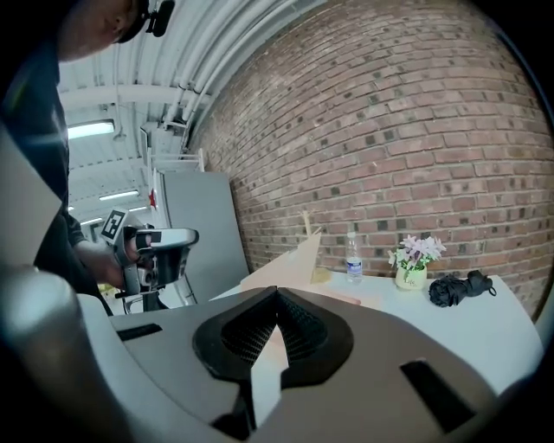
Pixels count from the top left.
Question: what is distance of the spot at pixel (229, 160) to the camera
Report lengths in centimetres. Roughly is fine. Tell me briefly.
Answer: The spot at pixel (229, 160) lies at roughly 108 centimetres from the camera.

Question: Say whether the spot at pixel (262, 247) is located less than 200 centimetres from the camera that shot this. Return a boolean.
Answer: true

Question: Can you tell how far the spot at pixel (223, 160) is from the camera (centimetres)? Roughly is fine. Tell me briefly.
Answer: The distance from the camera to the spot at pixel (223, 160) is 115 centimetres.

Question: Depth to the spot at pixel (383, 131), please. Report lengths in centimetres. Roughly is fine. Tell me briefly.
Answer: The z-distance from the camera to the spot at pixel (383, 131) is 37 centimetres.

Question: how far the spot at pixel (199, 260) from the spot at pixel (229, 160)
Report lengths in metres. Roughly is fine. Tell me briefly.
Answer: distance from the spot at pixel (199, 260) to the spot at pixel (229, 160) is roughly 0.88 metres

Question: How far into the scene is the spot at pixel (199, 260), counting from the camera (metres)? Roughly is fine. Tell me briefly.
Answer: The camera is separated from the spot at pixel (199, 260) by 0.80 metres.

